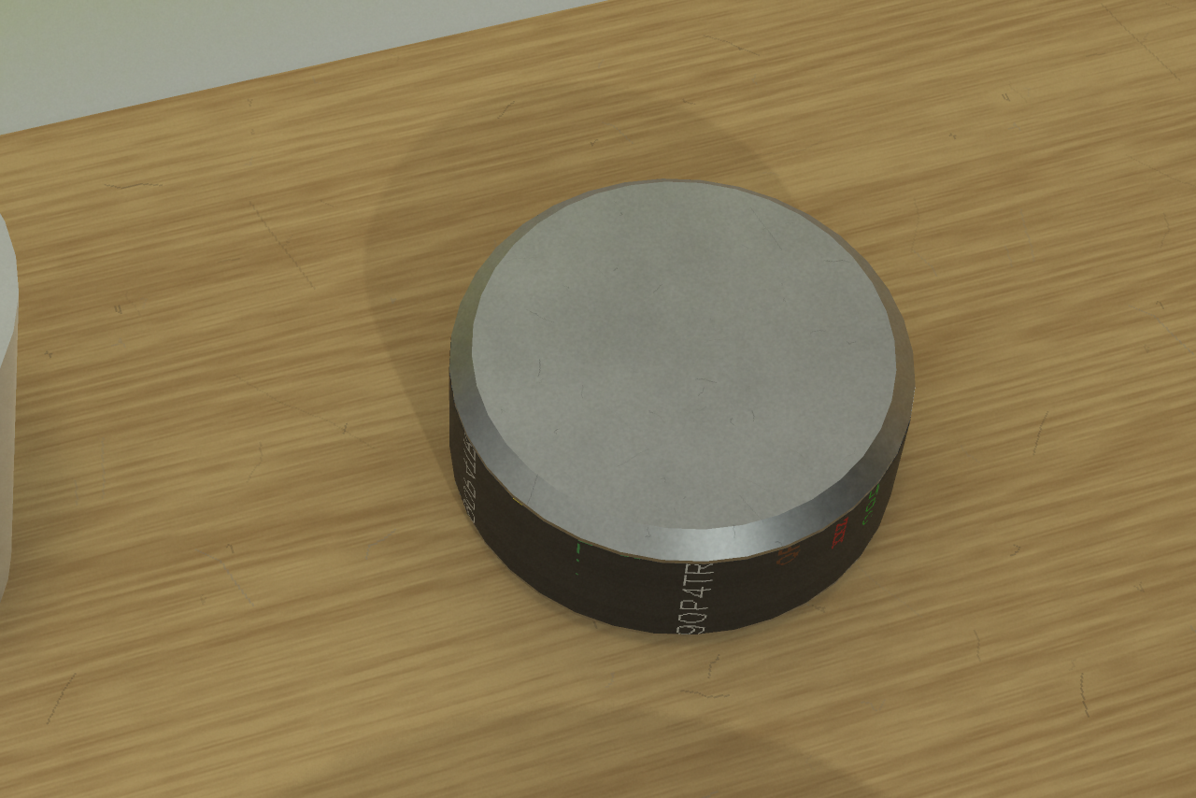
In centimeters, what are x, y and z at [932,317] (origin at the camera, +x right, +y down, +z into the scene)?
(6.7, -1.6, 50.8)

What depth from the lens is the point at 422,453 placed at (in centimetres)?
48.5

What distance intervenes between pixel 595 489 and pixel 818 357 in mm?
50

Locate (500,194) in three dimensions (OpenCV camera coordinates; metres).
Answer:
(-0.020, -0.042, 0.521)

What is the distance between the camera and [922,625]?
46.8 centimetres

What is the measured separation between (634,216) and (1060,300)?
0.312 ft

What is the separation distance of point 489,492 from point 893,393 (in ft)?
0.245

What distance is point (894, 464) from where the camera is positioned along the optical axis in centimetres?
45.6

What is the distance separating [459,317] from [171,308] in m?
0.070

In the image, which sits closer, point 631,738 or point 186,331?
point 631,738

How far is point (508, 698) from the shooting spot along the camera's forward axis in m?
0.456

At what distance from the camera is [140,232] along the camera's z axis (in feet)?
1.679

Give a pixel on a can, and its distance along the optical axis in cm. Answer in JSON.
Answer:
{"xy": [677, 406], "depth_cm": 45.1}

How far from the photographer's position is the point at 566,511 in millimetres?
440

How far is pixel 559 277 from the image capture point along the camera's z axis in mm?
466

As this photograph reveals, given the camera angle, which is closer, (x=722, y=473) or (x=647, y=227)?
(x=722, y=473)

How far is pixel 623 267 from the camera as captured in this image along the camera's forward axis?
46.8 cm

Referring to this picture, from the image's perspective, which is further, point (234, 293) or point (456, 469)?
point (234, 293)
